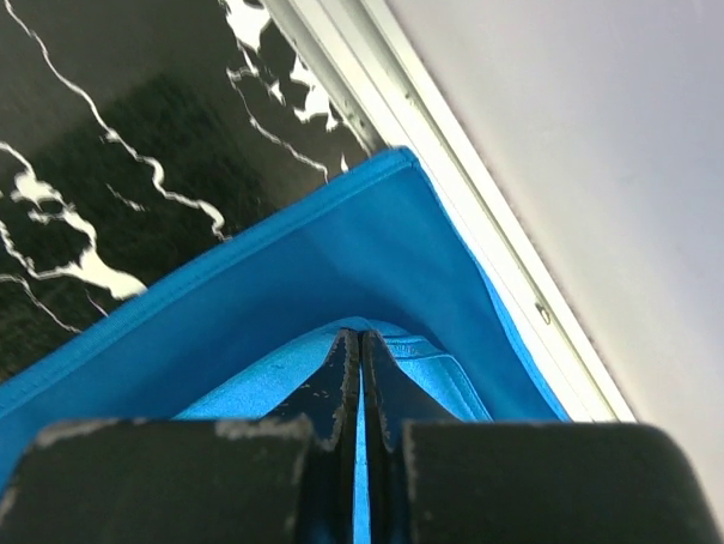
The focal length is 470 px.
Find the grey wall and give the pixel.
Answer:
(601, 131)

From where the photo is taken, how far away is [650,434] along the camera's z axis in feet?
0.110

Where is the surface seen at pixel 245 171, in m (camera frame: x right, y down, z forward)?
(-0.041, -0.035, 0.165)

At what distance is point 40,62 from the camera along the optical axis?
5.53 inches

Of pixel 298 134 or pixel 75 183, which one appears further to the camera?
pixel 298 134

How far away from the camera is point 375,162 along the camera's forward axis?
17.9cm

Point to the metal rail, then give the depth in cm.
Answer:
(457, 213), 20.2 cm

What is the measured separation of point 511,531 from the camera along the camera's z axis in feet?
0.096

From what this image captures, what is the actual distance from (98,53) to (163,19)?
0.074 feet

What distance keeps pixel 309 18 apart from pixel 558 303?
16.8 centimetres

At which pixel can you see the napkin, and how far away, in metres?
(278, 297), 0.175 metres

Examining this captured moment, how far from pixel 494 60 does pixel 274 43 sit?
79 mm

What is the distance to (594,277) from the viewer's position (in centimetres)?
22.1

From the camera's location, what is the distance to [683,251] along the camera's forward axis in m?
0.171

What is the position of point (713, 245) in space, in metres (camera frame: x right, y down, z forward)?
(0.121, -0.009, 0.159)

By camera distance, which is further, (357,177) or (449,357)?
(449,357)

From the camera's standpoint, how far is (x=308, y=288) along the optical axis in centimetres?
17.8

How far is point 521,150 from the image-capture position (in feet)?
0.632

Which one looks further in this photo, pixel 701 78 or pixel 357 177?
pixel 357 177

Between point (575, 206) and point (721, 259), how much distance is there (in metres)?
0.055
